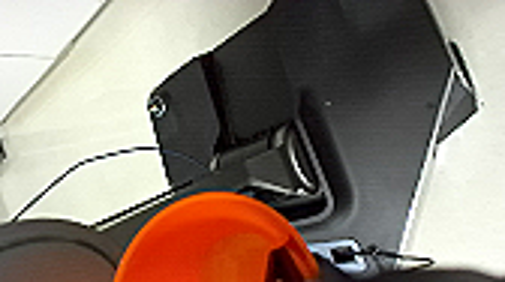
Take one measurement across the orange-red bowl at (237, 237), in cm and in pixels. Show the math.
Real span ≈ 9.1 cm
Edges: (136, 237), (299, 237)
Span in the image = 299 - 136 = 163 px
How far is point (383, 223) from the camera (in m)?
0.427
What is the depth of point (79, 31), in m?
1.291
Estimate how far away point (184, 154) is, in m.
0.670
